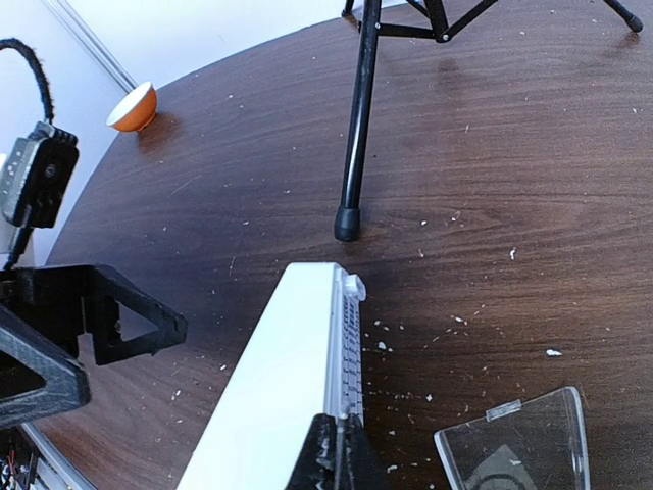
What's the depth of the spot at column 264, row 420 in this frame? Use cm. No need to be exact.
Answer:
12
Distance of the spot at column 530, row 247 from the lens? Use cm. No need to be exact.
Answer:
20
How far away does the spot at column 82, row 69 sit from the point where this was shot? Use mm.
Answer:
588
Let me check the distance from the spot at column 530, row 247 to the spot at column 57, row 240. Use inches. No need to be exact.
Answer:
28
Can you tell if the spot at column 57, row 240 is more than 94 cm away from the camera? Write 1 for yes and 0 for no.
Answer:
0
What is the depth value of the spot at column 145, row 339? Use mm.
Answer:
182
